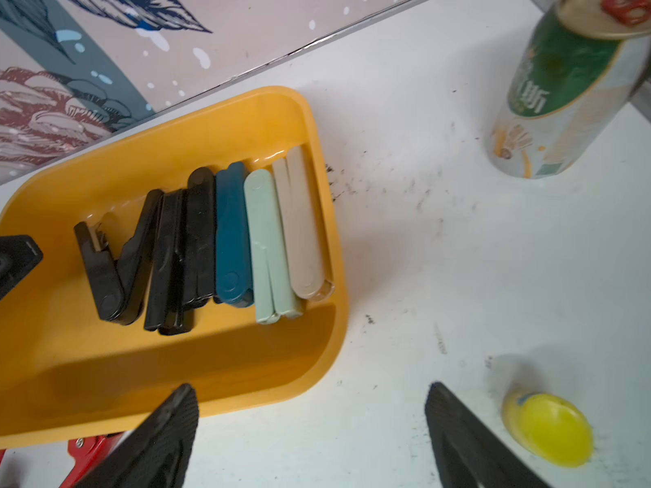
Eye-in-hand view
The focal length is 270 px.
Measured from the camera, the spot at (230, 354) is 24.2 cm away.
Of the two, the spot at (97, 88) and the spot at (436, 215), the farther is the spot at (97, 88).
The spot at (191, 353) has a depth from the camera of 24.9 cm.
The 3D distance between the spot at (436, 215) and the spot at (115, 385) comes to 33.7 cm.
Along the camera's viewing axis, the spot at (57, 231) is 31.5 cm out.
